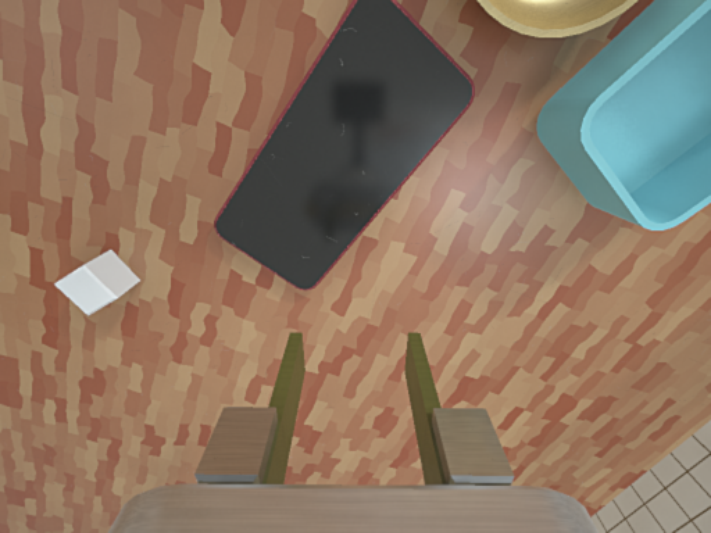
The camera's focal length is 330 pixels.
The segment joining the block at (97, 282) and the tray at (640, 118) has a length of 31.8 cm.
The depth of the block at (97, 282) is 19.6 cm.
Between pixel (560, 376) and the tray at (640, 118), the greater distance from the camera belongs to pixel (560, 376).
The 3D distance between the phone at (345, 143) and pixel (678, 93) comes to 17.4 cm.
